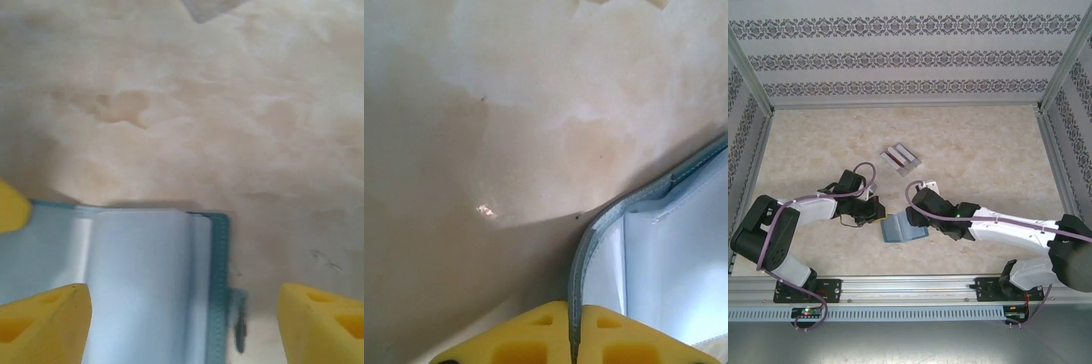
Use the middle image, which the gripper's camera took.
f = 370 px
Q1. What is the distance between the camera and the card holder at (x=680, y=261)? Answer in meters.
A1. Approximately 0.132 meters

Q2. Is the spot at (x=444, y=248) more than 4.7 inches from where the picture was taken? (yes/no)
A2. No

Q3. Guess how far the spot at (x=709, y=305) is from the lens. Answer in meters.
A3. Approximately 0.150 meters

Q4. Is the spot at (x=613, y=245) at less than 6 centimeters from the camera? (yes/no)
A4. No

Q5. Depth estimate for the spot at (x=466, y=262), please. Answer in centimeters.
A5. Approximately 9.0 centimeters

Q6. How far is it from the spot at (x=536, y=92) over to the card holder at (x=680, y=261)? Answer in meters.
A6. Approximately 0.086 meters

